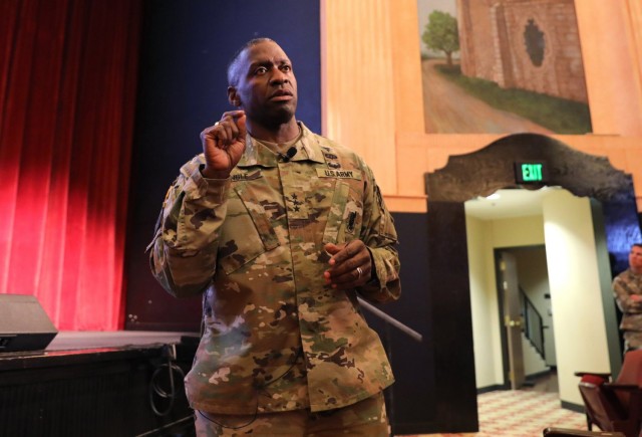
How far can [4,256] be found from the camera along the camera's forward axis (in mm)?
3365

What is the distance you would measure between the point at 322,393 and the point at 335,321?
136mm

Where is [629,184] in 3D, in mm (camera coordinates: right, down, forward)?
(2970, -328, 4961)

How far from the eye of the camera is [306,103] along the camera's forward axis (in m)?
4.67

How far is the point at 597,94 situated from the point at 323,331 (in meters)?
5.56

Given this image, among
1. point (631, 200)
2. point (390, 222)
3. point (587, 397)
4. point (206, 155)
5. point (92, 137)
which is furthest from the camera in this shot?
point (631, 200)

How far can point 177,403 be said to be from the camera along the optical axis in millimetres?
2596

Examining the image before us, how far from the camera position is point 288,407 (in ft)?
2.90

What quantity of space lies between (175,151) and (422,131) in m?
2.33

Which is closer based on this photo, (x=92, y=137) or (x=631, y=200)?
(x=92, y=137)

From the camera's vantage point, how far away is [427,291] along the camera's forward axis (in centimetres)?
450

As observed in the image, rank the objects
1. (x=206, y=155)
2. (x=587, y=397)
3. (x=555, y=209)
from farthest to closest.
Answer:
(x=555, y=209), (x=587, y=397), (x=206, y=155)

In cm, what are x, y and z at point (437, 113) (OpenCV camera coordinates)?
(118, -106, 518)

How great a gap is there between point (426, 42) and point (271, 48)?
463cm

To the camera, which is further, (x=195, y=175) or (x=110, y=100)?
(x=110, y=100)

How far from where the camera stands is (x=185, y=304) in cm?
412

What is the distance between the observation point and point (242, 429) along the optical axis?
879 millimetres

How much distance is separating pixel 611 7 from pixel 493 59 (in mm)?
1408

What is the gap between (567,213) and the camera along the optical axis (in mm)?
5680

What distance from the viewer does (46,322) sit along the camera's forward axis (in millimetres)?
2111

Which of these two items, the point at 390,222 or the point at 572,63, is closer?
the point at 390,222

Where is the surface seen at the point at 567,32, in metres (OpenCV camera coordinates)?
(2.69, -2.03, 5.63)

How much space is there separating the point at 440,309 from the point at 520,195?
8.13 feet
